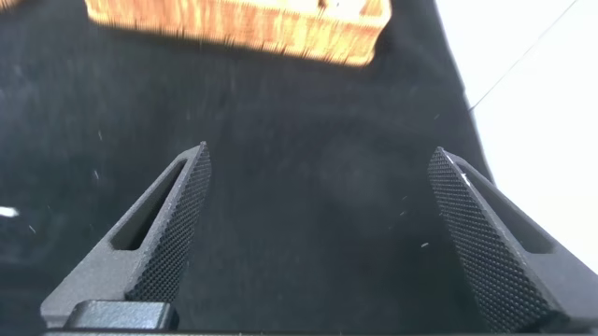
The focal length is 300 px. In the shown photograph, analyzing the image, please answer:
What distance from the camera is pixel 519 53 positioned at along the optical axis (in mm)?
361

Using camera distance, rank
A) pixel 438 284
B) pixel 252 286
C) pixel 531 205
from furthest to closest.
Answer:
1. pixel 531 205
2. pixel 438 284
3. pixel 252 286

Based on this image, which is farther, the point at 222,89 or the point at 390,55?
the point at 390,55

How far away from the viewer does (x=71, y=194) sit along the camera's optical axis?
0.276 metres

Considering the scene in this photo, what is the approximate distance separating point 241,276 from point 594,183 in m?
0.324

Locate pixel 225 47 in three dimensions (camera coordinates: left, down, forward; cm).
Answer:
(9.7, -16.8, 41.0)

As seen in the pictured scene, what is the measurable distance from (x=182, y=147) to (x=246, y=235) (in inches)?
4.68

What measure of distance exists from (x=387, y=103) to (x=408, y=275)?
0.221 meters

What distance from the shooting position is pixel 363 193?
0.320 meters

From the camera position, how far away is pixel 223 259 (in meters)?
0.266

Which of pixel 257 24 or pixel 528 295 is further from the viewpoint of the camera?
pixel 257 24

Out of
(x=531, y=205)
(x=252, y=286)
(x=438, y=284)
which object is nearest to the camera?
(x=252, y=286)

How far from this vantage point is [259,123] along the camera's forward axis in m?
0.349

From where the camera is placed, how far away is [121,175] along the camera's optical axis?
29.3cm

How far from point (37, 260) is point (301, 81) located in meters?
0.326

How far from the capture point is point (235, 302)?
9.83 inches

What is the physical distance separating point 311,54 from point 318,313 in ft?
1.075

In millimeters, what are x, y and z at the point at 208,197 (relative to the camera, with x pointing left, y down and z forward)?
(85, 25, 293)

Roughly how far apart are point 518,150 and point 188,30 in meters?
0.436

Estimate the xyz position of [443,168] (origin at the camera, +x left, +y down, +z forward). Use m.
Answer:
(-0.056, -0.001, 0.116)

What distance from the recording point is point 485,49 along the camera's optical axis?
41.2 cm

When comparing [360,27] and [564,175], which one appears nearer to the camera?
[564,175]

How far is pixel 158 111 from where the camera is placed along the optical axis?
0.338 m
